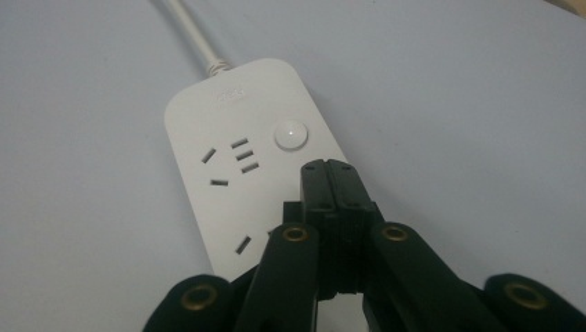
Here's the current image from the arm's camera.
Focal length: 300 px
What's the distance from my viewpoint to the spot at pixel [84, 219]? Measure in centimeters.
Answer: 15.3 cm
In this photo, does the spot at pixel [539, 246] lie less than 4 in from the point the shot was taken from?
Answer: No
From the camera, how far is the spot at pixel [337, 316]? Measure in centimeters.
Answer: 9.0 cm
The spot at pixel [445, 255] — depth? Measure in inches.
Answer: 5.5 in
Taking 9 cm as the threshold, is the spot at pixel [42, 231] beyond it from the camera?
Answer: Yes
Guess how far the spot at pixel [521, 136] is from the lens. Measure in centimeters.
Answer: 16.1 cm
